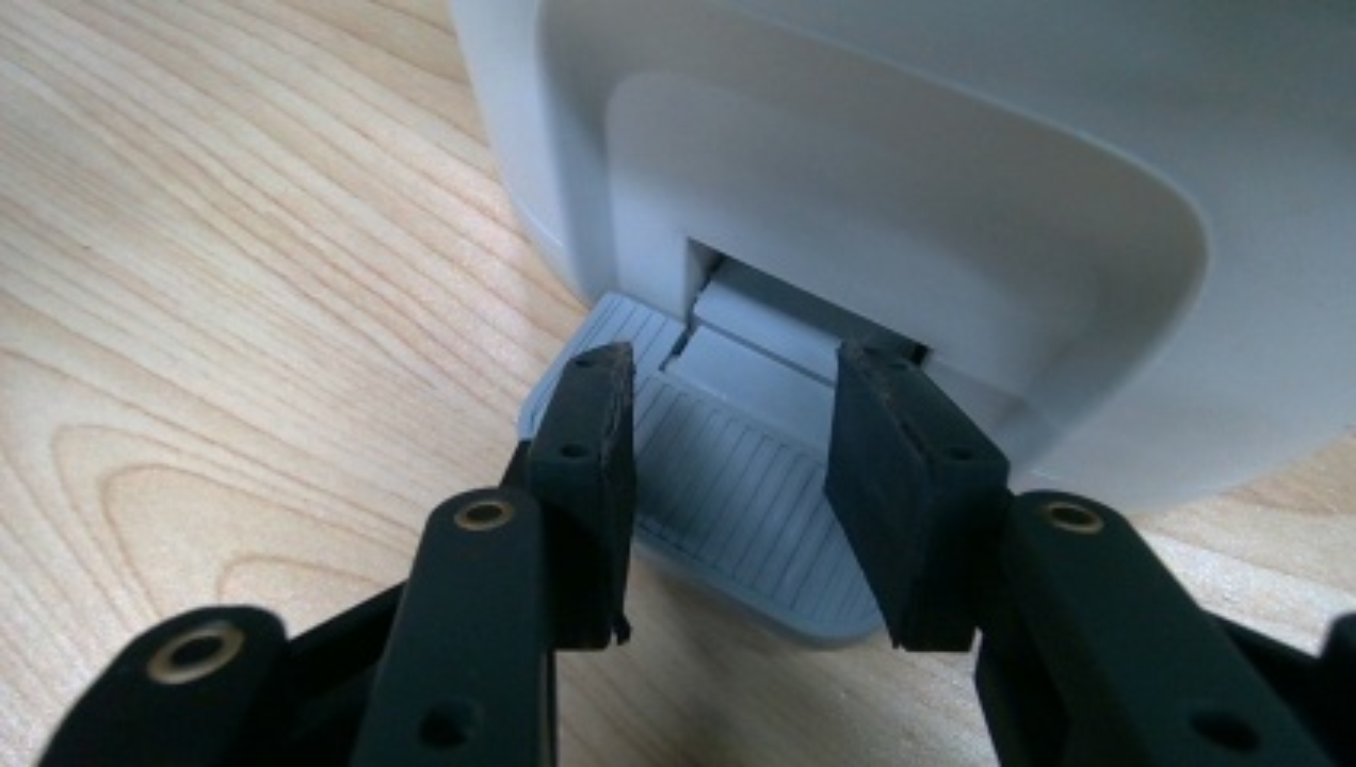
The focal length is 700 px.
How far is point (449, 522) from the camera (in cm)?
6.8
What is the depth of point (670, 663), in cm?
10.7
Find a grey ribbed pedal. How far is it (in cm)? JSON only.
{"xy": [737, 519], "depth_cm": 11.0}
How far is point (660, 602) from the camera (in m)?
0.112
